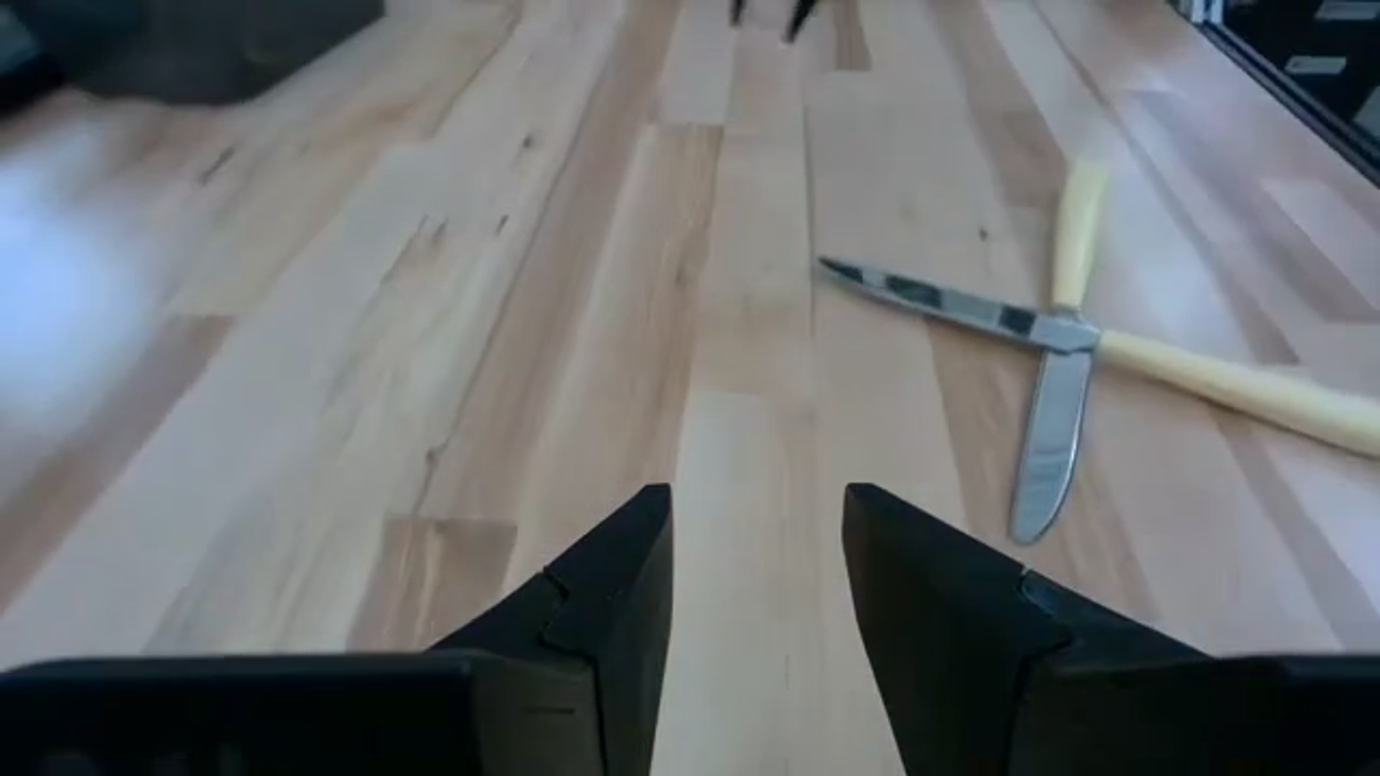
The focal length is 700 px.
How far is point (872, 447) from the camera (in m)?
0.224
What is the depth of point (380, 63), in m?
0.442
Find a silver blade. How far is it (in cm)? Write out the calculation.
Position in the image: (1066, 335)
Edge pixels: (835, 277), (1097, 342)
Apparent size = sqrt((1097 - 835)**2 + (342 - 277)**2) = 270 px
Physical size ~ 9.9 cm
Distance = focal length * physical size / apparent size = 700 * 9.9 / 270 = 25.7 cm
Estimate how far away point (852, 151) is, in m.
0.360
